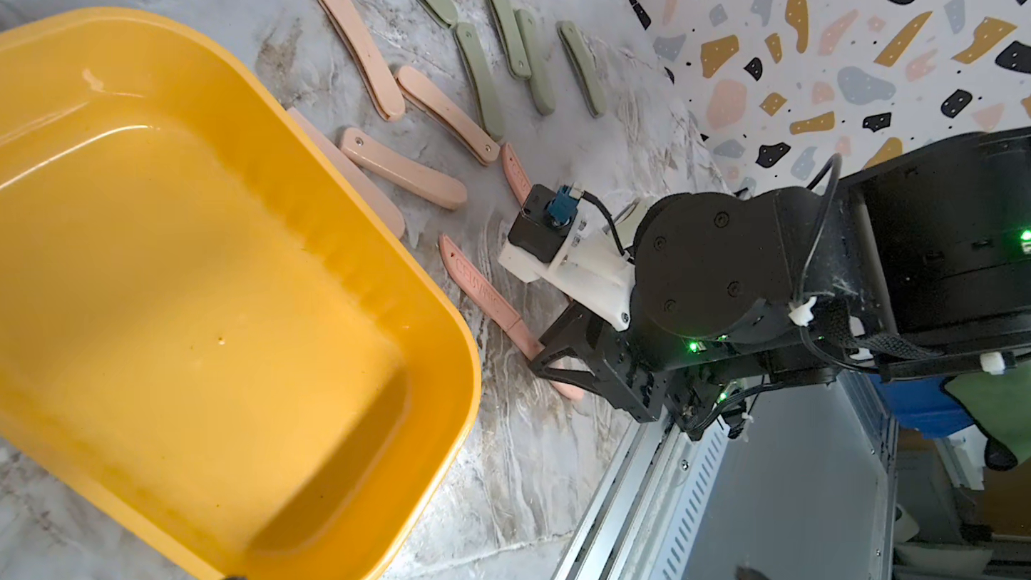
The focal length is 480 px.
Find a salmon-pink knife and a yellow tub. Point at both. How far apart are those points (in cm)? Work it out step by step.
Salmon-pink knife: at (478, 288), depth ≈ 36.4 cm
Yellow tub: at (93, 238), depth ≈ 22.8 cm
Difference in the image plane ≈ 18.0 cm
Depth difference = 36.4 − 22.8 = 13.6 cm
Total distance = √(difference in the image plane² + depth difference²) = √(18.0² + 13.6²) = 22.6 cm
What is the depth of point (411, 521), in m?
0.226
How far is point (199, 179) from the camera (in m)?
0.261
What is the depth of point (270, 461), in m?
0.255
